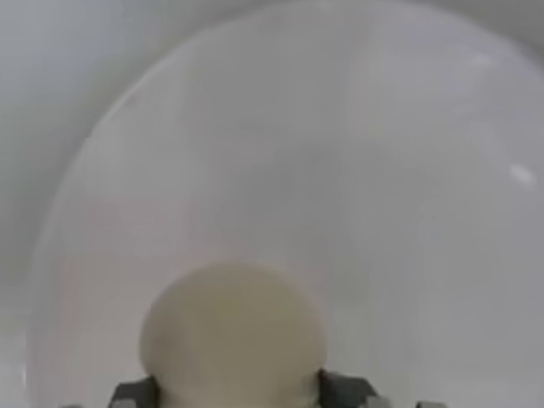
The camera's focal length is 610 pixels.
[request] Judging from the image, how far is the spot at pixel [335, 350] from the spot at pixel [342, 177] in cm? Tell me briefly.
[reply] About 8.5 cm, straight-line.
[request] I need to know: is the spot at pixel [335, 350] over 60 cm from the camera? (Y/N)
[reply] N
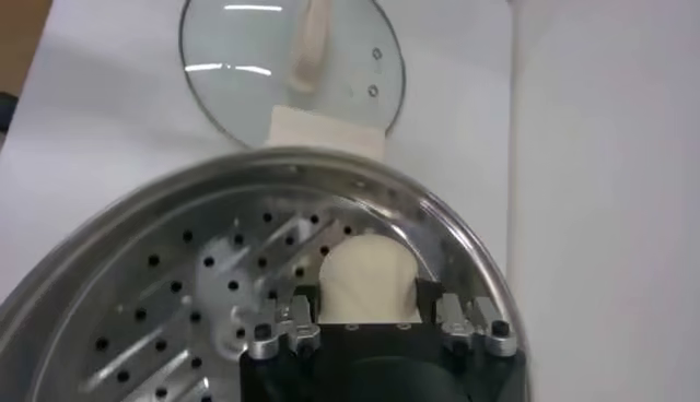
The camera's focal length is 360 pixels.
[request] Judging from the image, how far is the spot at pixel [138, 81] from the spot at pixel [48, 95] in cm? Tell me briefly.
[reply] About 8.1 cm, straight-line.
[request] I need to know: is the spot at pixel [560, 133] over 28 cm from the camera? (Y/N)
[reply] Y
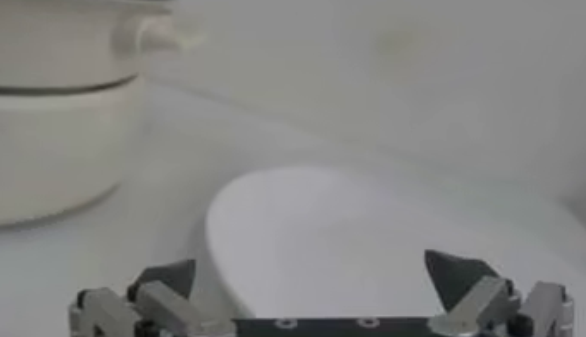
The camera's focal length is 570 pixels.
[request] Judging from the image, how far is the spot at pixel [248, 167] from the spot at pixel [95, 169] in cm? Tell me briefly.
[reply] About 19.6 cm, straight-line.
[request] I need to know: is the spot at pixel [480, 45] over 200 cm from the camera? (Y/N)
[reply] N
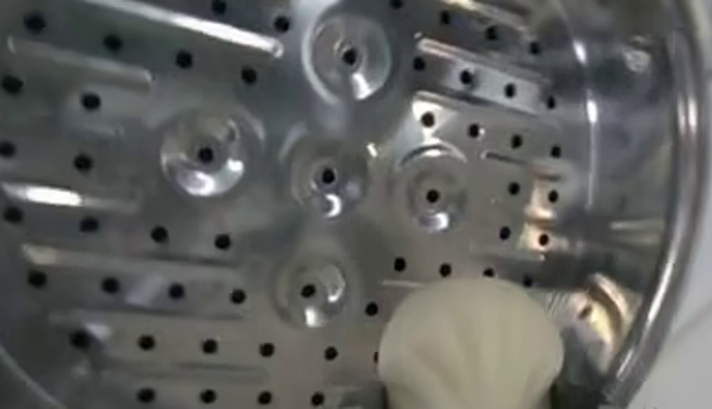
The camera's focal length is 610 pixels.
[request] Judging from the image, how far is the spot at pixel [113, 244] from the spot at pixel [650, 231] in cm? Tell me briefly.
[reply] About 23.3 cm, straight-line.
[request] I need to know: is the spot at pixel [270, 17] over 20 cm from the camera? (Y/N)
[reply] Y
